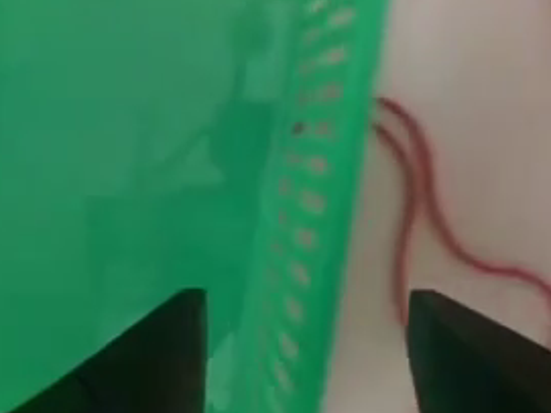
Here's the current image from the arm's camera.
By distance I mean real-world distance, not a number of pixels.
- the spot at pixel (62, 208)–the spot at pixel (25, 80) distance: 3 cm.
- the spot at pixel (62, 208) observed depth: 17 cm.
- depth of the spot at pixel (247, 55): 16 cm.
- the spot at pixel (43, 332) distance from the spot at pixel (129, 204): 4 cm.
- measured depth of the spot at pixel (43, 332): 17 cm.
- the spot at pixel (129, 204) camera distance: 17 cm.
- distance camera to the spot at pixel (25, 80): 16 cm.
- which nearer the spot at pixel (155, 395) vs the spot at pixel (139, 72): The spot at pixel (155, 395).
